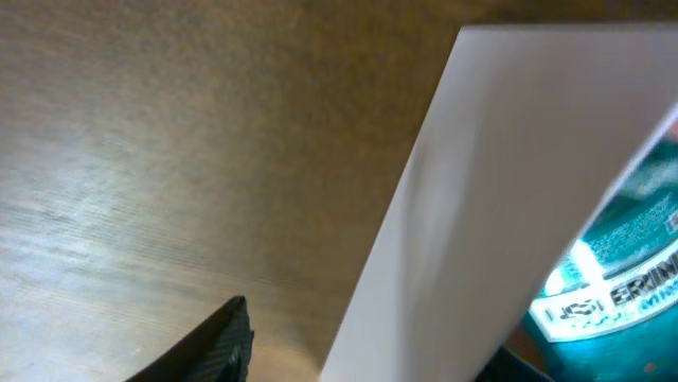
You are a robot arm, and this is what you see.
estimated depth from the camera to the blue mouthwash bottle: 12.6 cm.
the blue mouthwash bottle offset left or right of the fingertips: Right 9.7 cm.
